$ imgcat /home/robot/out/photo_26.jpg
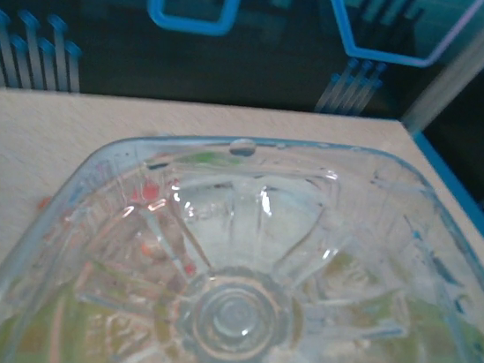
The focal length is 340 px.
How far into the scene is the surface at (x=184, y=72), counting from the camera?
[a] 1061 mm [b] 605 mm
[b]
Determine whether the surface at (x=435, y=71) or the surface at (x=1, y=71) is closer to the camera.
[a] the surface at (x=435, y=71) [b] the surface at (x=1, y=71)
[b]
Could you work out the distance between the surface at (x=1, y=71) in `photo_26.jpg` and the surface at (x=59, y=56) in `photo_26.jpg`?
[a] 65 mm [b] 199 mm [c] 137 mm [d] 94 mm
[d]
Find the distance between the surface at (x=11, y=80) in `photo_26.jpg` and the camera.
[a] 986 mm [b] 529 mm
[b]
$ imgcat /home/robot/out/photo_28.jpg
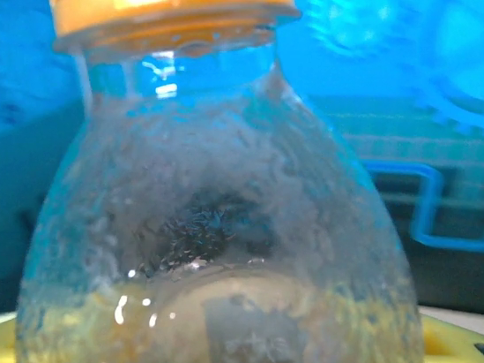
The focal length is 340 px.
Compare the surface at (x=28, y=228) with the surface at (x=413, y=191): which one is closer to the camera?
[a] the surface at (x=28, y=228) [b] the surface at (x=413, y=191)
[a]
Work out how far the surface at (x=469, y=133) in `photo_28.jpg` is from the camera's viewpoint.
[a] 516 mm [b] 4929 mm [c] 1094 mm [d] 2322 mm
[a]
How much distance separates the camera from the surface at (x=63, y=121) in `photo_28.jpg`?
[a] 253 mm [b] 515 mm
[b]
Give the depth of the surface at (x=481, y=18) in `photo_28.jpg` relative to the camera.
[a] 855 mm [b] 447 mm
[b]
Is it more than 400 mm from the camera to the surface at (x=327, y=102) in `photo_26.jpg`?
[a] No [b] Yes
[b]
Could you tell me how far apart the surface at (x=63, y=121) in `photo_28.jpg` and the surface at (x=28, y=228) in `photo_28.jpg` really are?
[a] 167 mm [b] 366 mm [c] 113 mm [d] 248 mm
[a]
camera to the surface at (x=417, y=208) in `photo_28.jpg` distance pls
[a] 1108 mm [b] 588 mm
[b]
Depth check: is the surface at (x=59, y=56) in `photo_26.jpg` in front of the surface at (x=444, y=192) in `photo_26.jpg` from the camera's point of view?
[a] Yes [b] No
[a]
